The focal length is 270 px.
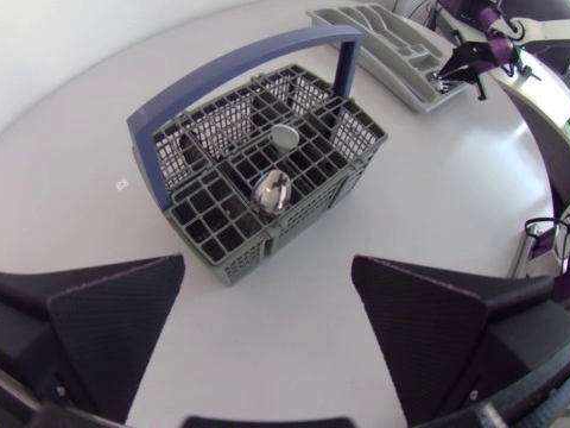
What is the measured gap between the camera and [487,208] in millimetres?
386

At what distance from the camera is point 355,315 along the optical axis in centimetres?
29.9

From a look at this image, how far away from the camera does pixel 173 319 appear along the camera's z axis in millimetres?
274

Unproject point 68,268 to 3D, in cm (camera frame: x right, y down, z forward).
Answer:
(-29.0, 8.0, 27.3)

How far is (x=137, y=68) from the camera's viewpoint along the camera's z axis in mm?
437

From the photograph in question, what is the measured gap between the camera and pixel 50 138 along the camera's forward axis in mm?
349

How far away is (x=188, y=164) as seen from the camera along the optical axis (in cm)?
22.4

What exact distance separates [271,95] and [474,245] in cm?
37.6

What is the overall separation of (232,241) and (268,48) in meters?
0.142

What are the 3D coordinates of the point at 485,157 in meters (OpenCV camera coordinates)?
(0.419, -0.106, 0.438)

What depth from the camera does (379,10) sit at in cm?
57.7

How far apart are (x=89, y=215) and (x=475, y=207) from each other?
1.998 feet

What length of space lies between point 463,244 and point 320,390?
29.5 centimetres

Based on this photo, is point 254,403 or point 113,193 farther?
point 113,193

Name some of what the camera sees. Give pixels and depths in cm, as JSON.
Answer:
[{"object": "basket", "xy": [210, 222], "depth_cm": 20.6}]

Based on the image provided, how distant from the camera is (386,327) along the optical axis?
0.273ft

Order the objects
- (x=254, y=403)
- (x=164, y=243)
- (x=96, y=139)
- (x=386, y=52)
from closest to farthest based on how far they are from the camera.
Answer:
(x=254, y=403) < (x=164, y=243) < (x=96, y=139) < (x=386, y=52)

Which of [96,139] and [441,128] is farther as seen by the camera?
[441,128]
